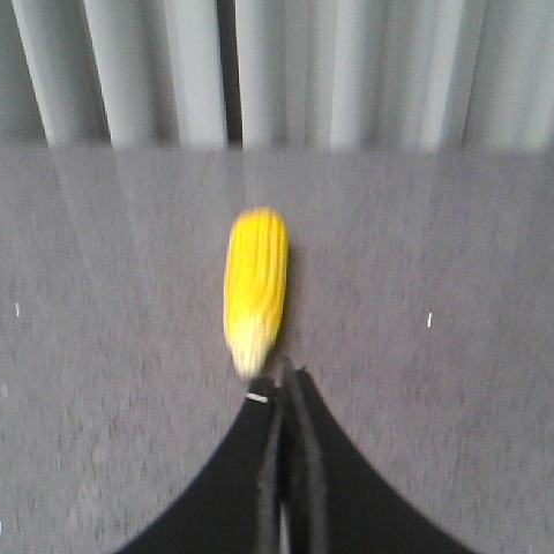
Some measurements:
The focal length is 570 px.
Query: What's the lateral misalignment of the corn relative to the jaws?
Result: 1.9 centimeters left
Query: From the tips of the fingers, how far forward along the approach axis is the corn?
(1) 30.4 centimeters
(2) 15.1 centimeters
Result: 1
